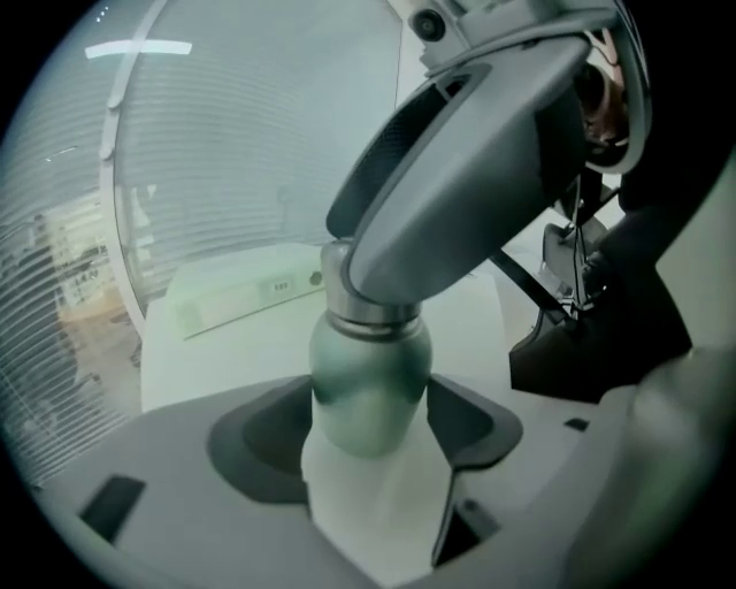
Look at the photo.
Depth-wise, of pixel [350, 328] and pixel [369, 139], the nearer is pixel [350, 328].
Along the camera's viewing axis, pixel [476, 375] is 169 millimetres out.
Measured point to point, pixel [289, 262] and pixel [476, 375] are 328 millimetres apart.
Seen from the camera, pixel [337, 209] lies at a depth of 90 millimetres.
Pixel [464, 285] sits 414 millimetres from the camera.
In camera coordinates, pixel [289, 262] has a depth of 291 millimetres.
